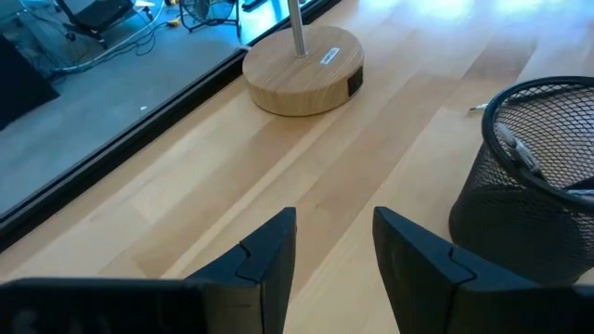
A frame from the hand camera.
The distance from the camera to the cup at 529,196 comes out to 0.14 meters.
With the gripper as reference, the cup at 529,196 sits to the right.
